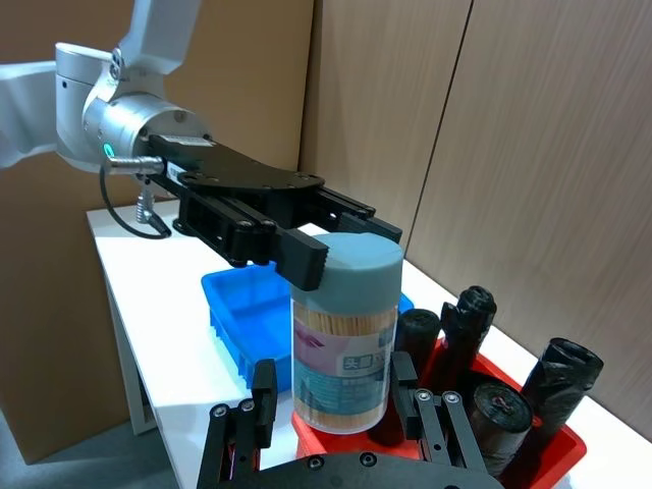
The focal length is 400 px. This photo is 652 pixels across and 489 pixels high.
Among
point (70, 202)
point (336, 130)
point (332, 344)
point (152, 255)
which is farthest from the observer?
point (336, 130)

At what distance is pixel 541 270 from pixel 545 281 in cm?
1.6

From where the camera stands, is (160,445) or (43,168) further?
(160,445)

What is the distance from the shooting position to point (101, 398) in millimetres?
990

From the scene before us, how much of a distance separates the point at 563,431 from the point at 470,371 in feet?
0.53

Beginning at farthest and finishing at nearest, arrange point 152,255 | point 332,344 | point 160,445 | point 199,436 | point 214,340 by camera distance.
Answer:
1. point 160,445
2. point 152,255
3. point 214,340
4. point 199,436
5. point 332,344

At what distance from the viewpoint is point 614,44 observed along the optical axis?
443 millimetres

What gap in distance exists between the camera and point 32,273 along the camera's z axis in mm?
755

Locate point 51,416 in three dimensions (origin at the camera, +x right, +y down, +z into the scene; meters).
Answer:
(-0.642, 0.402, 0.935)

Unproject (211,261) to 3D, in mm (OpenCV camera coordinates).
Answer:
(-192, 27, 683)

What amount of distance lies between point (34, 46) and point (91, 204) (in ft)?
0.88

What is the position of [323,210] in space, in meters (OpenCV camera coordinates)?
(0.000, -0.019, 0.218)

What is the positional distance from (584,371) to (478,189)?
33.7 cm

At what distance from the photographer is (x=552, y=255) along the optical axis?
21.22 inches

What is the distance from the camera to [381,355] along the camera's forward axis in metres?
0.17

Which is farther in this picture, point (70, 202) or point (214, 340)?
point (70, 202)

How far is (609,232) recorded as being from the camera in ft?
1.57

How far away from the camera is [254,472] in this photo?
114 millimetres

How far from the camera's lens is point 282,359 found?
0.43 m

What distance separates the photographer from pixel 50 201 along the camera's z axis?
71.2cm

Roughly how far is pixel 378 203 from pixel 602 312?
427mm

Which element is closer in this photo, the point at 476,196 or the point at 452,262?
the point at 476,196

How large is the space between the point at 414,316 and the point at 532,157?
32.1cm
